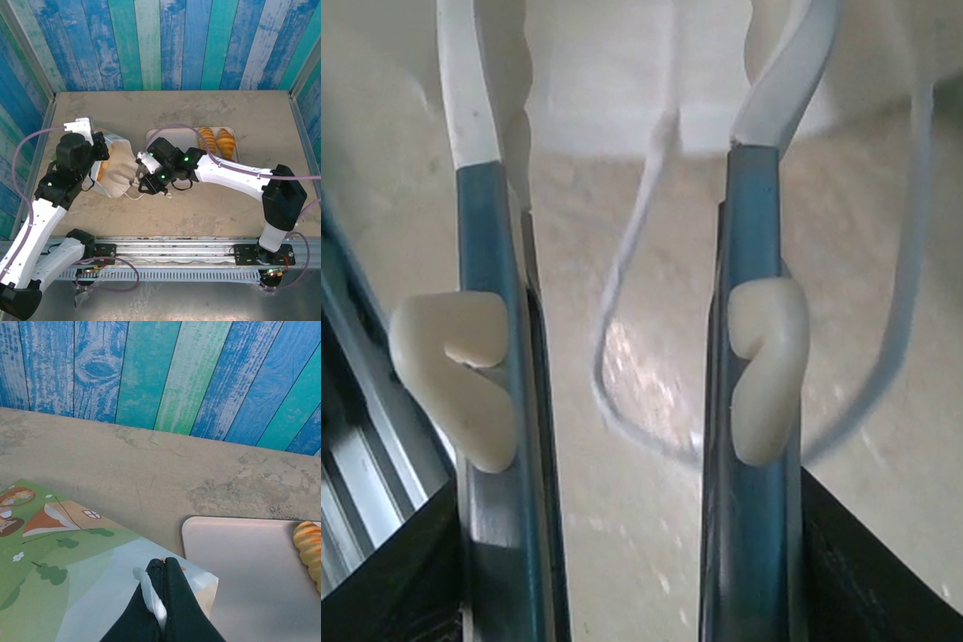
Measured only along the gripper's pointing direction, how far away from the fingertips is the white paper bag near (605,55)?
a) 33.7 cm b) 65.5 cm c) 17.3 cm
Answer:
c
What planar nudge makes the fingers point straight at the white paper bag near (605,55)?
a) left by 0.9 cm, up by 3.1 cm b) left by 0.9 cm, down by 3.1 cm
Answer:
a
